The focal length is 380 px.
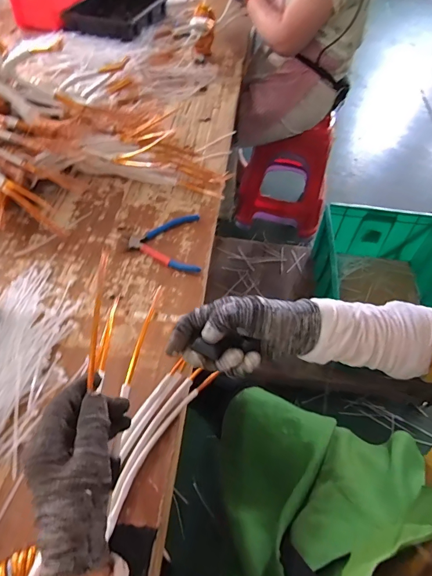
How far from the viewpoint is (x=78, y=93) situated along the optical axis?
0.899 metres

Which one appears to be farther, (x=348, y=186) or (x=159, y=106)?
(x=348, y=186)

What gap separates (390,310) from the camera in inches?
17.02

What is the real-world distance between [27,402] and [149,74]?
38.97 inches

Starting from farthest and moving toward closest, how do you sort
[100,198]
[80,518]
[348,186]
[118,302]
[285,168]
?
[348,186], [285,168], [100,198], [118,302], [80,518]

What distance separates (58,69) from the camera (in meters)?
1.058

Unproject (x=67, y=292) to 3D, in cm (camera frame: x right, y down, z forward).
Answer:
(-23.0, 0.7, 58.0)

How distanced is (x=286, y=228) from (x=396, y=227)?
1.603 ft

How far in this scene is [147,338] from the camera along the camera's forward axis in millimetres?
539

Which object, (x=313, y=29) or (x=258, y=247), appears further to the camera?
(x=258, y=247)

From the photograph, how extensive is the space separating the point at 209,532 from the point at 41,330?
813 millimetres

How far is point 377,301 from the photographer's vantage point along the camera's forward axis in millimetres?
1377

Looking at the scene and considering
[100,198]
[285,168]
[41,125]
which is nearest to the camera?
[41,125]

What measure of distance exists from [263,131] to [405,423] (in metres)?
1.101

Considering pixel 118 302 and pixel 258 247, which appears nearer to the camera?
pixel 118 302

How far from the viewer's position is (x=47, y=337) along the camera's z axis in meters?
0.515

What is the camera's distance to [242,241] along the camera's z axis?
1482 mm

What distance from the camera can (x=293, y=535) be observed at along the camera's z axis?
1.613 ft

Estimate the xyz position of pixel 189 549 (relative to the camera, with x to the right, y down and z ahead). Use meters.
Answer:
(-0.070, 0.677, 0.972)

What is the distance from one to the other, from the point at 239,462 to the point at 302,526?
17.8cm

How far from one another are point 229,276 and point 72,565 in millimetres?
1162

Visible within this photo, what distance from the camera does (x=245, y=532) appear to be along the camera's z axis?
0.572m

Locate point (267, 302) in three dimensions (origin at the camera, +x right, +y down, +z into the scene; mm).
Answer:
(51, 15, 372)
